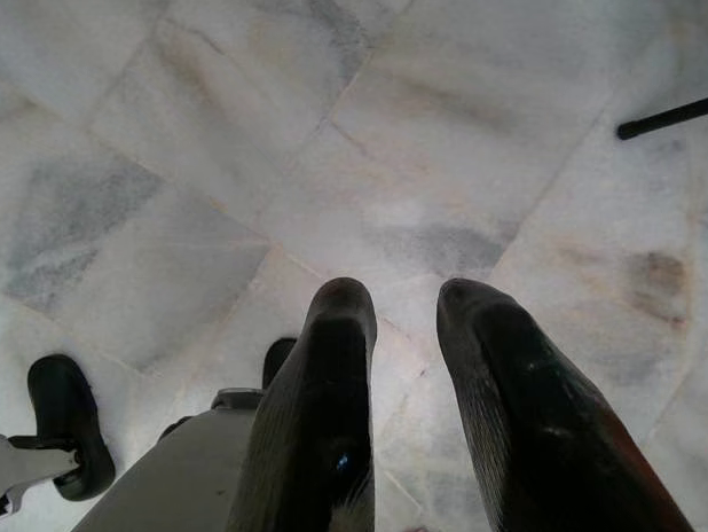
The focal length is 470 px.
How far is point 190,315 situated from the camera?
0.64 m

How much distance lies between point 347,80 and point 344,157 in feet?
0.37

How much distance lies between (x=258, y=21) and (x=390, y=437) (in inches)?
24.45

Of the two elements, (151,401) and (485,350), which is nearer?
(485,350)

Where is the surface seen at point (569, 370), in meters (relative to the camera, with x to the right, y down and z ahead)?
(0.031, 0.015, 0.065)

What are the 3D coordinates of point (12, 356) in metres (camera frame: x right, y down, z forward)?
(-0.467, 0.123, 0.629)

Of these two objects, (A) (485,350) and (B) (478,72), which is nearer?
(A) (485,350)

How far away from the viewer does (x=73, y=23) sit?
0.66 metres

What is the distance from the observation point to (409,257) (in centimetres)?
65.6

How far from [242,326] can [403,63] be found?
43.9 centimetres

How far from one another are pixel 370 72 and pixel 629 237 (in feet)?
1.47

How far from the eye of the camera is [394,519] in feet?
2.09

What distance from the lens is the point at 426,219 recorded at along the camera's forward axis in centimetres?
65.8

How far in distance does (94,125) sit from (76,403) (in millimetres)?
380

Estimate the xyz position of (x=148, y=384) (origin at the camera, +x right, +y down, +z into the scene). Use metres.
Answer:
(-0.282, 0.163, 0.633)

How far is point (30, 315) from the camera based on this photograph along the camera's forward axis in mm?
632

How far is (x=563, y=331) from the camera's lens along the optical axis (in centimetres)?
66.3

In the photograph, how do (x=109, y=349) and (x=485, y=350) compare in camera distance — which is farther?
(x=109, y=349)

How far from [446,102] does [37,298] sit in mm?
635

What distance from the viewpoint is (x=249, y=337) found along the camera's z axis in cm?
63.9

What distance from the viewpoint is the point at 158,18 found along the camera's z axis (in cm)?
65.7
